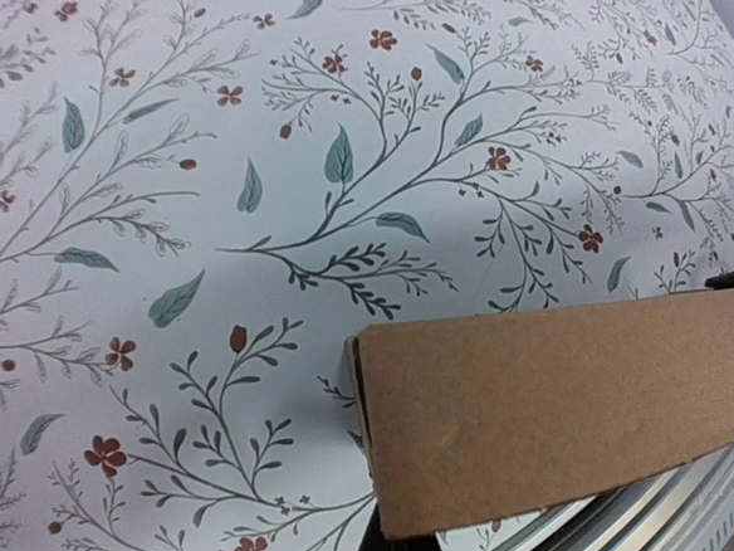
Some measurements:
Looking at this photo, what's the depth of the cardboard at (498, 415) (millimetres)? Format: JSON

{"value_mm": 84}

Homework: in the wrist camera image, how far above or below the gripper axis is the cardboard (millimetres)? Format: JSON Use signs: + is down.

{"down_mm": -29}

Looking at this frame, should the TCP go left to align with the cardboard? Format: JSON

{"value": false}

